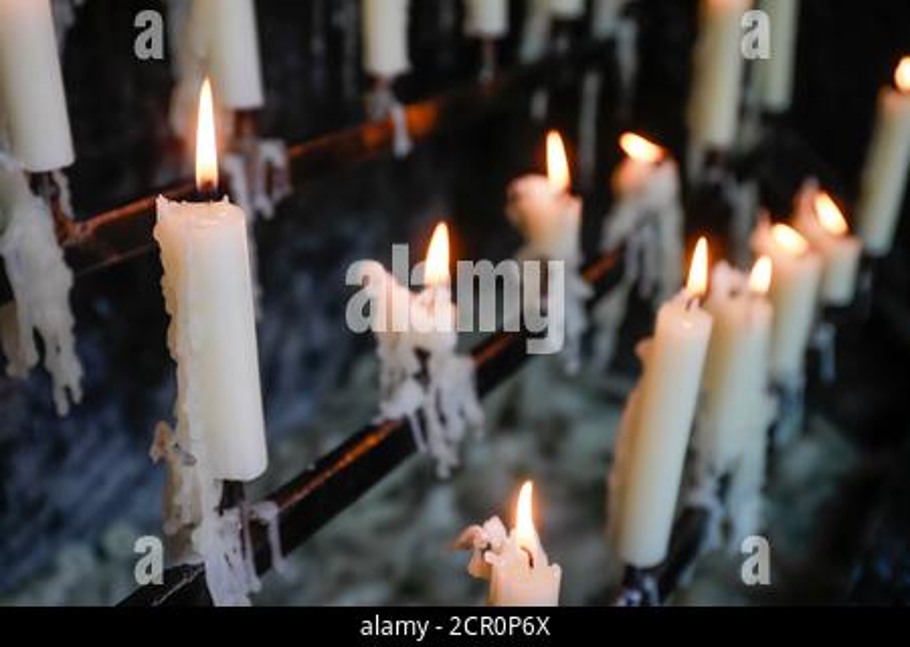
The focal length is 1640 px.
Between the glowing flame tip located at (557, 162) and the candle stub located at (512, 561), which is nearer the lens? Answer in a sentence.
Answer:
Of the candle stub located at (512, 561) and the glowing flame tip located at (557, 162), the one in front from the camera's view is the candle stub.
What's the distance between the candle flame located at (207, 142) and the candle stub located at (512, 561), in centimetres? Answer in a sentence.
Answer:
The candle flame located at (207, 142) and the candle stub located at (512, 561) are 14.3 cm apart.
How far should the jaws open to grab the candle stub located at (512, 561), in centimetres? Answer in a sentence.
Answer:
The candle stub located at (512, 561) has a width of 2.0 cm.
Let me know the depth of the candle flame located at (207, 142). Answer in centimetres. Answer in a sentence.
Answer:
In this image, the depth of the candle flame located at (207, 142) is roughly 44.7 cm.
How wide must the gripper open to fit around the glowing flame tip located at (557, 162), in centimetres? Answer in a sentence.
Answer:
Width-wise, the glowing flame tip located at (557, 162) comes in at 0.8 cm.
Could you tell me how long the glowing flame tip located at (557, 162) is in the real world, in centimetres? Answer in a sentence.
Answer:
End to end, the glowing flame tip located at (557, 162) spans about 2.3 cm.
